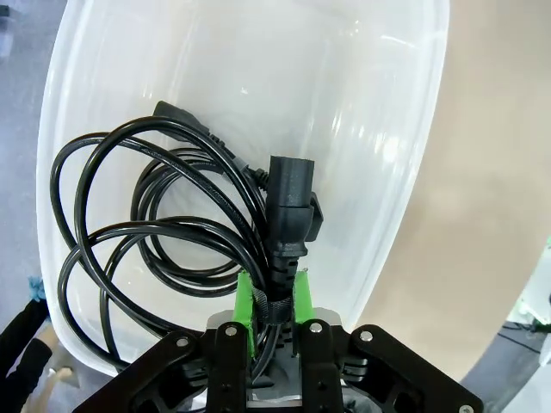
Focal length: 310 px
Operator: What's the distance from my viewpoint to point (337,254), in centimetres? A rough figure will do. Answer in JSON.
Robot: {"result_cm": 30}
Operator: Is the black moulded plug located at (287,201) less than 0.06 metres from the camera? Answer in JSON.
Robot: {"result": false}
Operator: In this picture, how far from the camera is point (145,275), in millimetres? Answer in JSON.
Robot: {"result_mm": 278}
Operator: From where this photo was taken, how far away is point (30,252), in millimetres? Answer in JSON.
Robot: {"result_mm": 1270}
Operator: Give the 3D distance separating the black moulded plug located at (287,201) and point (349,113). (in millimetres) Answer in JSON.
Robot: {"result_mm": 155}
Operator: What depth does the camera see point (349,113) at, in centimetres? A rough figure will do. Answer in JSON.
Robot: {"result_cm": 25}
